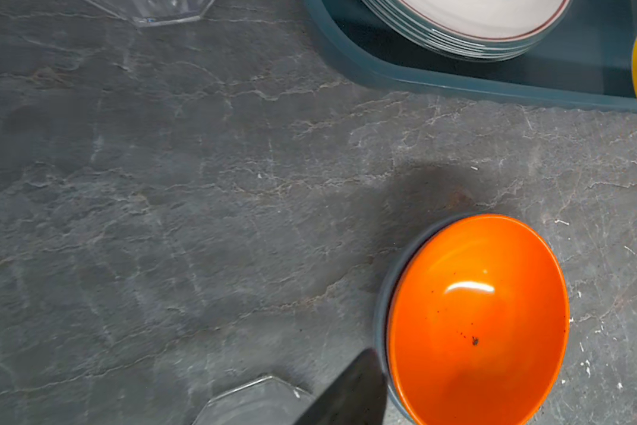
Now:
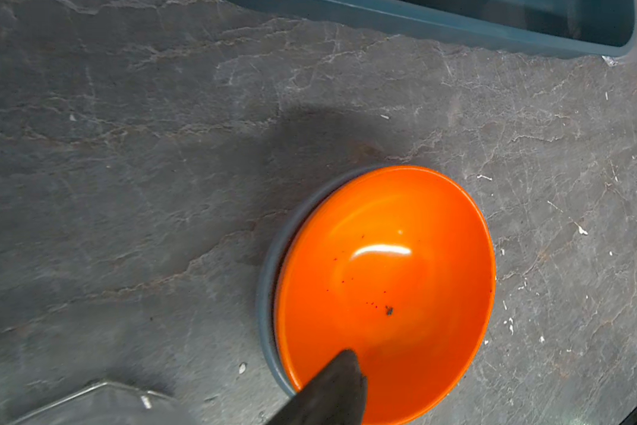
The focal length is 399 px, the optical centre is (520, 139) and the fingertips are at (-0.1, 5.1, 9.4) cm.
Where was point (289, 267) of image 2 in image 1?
[398, 296]
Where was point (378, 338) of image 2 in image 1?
[466, 365]
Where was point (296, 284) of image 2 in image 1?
[402, 311]
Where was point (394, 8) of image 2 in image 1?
[480, 85]
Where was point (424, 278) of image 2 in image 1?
[504, 314]
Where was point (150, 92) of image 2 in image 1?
[307, 155]
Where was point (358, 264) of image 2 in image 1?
[451, 297]
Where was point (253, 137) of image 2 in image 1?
[374, 188]
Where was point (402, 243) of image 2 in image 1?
[487, 281]
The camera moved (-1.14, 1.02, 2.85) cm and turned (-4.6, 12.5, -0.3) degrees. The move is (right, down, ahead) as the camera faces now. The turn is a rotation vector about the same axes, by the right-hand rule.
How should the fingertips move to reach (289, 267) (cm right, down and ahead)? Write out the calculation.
Same point in image 1: (398, 296)
Lens distortion: small, but non-square pixels can throw off triangulation
Depth ≈ 16.1 cm
Right of the camera ≈ -9.3 cm
Down from the camera ≈ 4.8 cm
Offset = (right, down, depth) - fingertips = (-9.3, 4.8, 16.1) - (-0.1, 5.1, 9.4) = (-9.2, -0.3, 6.7) cm
Between the fingers? no
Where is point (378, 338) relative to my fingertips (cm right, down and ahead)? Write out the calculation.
Same point in image 1: (466, 365)
Lens distortion: small
Corrected for the turn = (466, 365) rotated by (4.6, -12.5, 0.3) degrees = (376, 335)
Parallax in y = 335 - 338 = -3 px, too small to triangulate
Depth ≈ 22.9 cm
Right of the camera ≈ -8.1 cm
Down from the camera ≈ 10.7 cm
Offset = (right, down, depth) - fingertips = (-8.1, 10.7, 22.9) - (-0.1, 5.1, 9.4) = (-8.0, 5.6, 13.5) cm
Between the fingers? no
